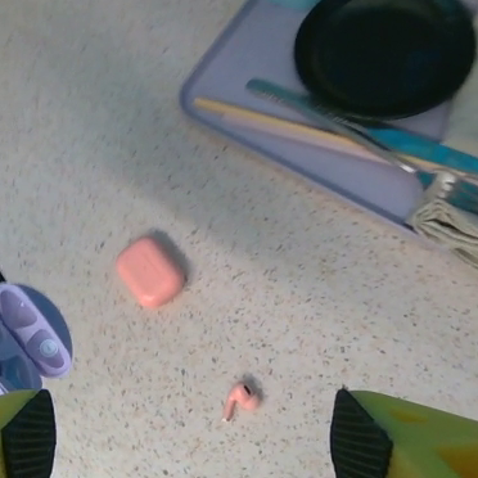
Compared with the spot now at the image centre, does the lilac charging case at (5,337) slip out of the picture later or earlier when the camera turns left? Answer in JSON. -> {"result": "later"}
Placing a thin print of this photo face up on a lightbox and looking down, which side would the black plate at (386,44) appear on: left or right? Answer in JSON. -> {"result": "right"}
